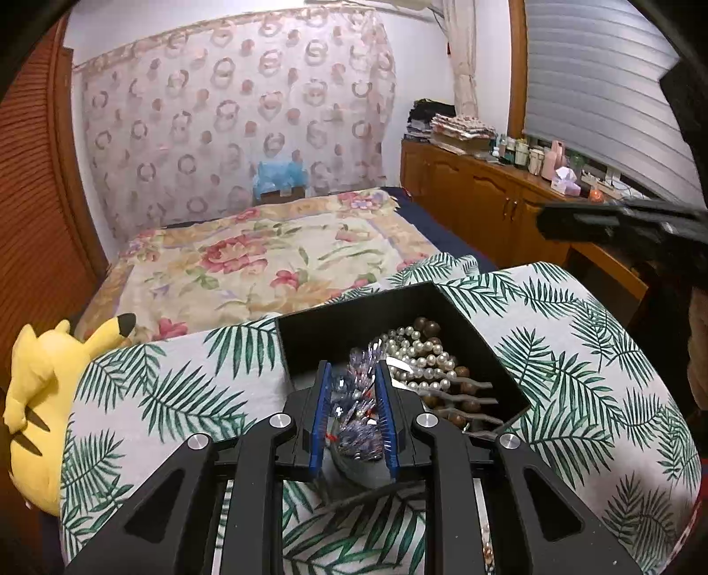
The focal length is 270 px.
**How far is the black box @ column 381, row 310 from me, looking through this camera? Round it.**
21 centimeters

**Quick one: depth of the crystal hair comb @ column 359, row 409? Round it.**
12 centimeters

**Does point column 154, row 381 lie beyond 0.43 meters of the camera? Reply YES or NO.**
NO

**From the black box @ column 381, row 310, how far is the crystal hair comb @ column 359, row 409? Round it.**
10 centimeters

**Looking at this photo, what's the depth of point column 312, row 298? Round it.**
71 centimeters

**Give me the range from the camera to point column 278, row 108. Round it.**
146 centimeters

